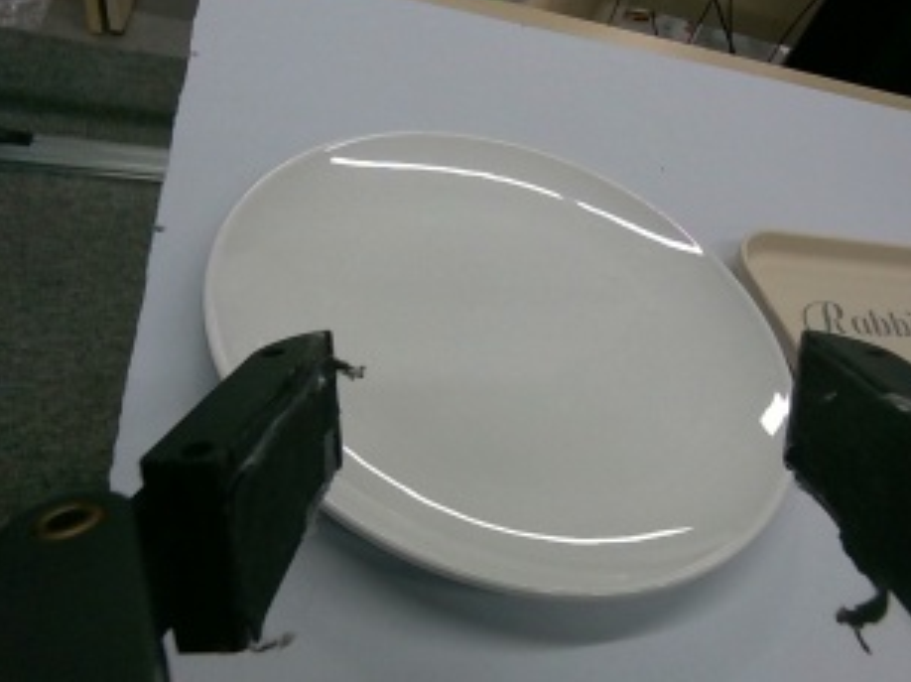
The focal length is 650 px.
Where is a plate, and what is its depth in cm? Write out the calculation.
Position in the image: (495, 338)
Opposite edges: (223, 227), (775, 503)
Apparent size = sqrt((775 - 223)^2 + (503 - 227)^2) = 617 px
Real size ≈ 19.7 cm
Distance = focal length * real size / apparent size = 650 * 19.7 / 617 = 20.8 cm
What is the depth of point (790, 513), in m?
0.216
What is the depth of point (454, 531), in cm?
17.1
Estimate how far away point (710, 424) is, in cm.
23.2
